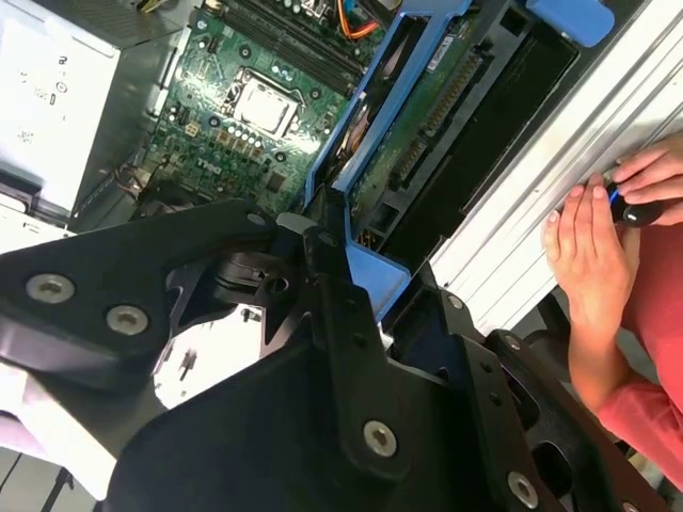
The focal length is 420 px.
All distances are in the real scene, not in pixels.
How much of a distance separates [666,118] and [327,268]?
0.542 metres

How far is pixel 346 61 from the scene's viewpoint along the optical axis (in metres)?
0.396

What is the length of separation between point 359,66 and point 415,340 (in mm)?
337

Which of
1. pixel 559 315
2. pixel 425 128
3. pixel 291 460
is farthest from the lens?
pixel 559 315

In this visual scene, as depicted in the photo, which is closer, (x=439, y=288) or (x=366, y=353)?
(x=366, y=353)

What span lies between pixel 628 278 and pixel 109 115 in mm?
576

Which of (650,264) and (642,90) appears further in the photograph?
(650,264)

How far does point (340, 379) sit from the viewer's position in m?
0.073

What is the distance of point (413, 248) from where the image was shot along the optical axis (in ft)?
0.441

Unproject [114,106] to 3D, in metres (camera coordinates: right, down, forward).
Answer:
(-0.163, -0.106, 0.303)

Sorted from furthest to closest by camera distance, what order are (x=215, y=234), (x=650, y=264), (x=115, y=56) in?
(x=650, y=264) → (x=115, y=56) → (x=215, y=234)

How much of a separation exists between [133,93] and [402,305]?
0.309 metres

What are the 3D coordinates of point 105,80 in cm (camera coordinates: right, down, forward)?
(-15.2, -11.2, 27.1)

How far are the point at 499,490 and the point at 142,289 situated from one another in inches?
2.76

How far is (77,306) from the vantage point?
0.221ft

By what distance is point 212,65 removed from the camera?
1.312ft

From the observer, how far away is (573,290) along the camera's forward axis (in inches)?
21.75

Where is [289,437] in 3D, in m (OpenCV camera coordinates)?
(-0.008, 0.030, 0.068)

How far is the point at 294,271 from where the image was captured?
0.378 feet

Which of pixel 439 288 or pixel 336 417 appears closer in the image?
pixel 336 417

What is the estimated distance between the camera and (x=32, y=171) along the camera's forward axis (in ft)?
0.985

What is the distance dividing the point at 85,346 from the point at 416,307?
9.6 centimetres

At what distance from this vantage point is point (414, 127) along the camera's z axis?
0.126 metres
